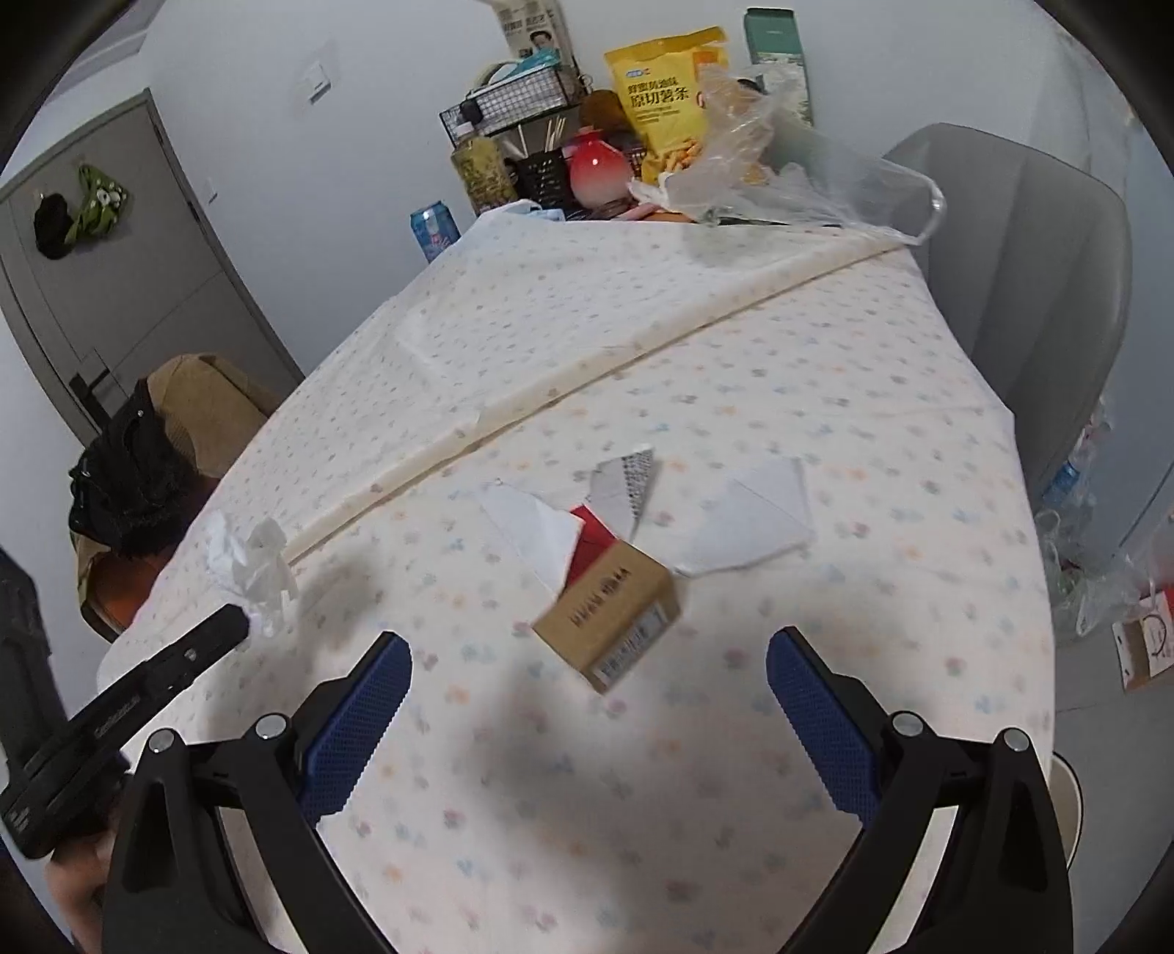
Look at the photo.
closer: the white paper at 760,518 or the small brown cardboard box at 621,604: The small brown cardboard box
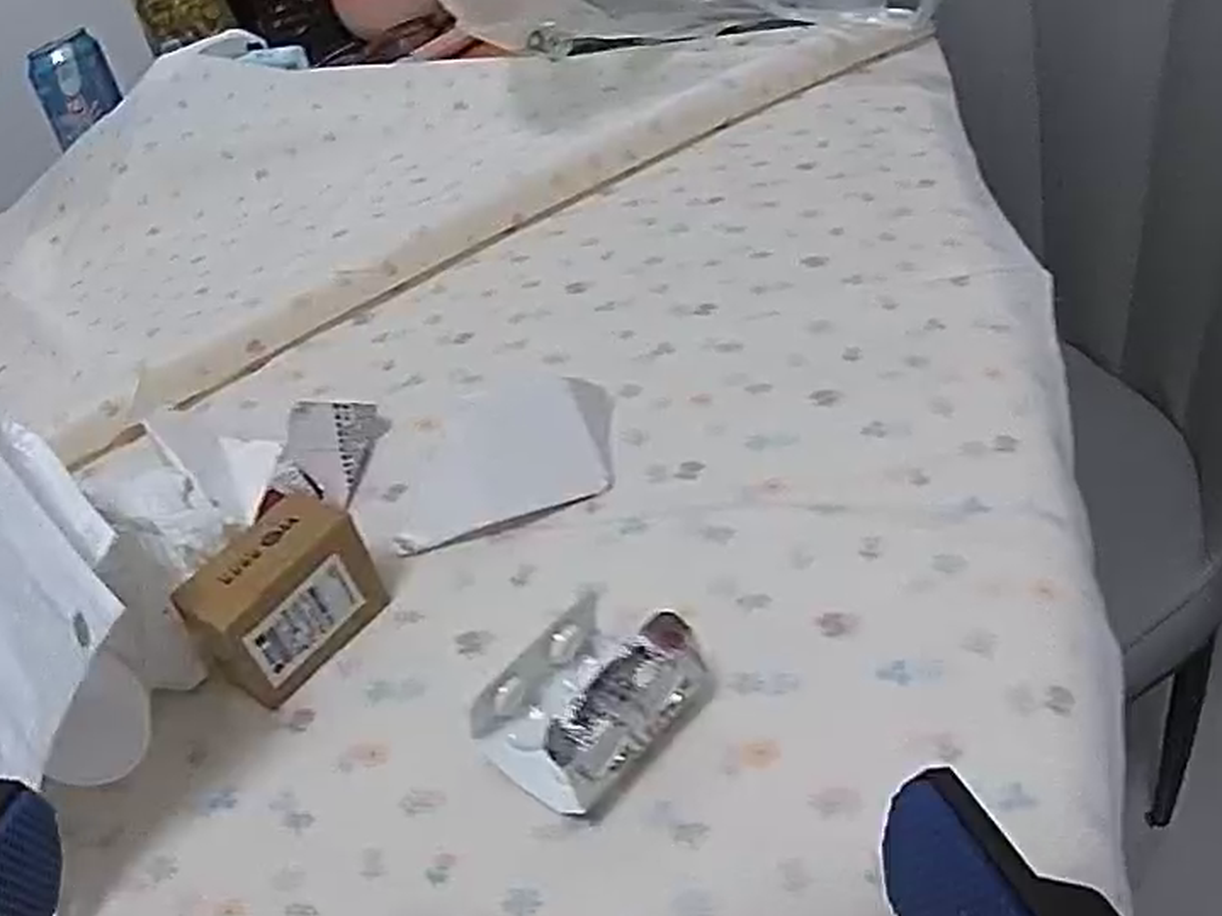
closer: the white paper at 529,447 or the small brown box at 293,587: The small brown box
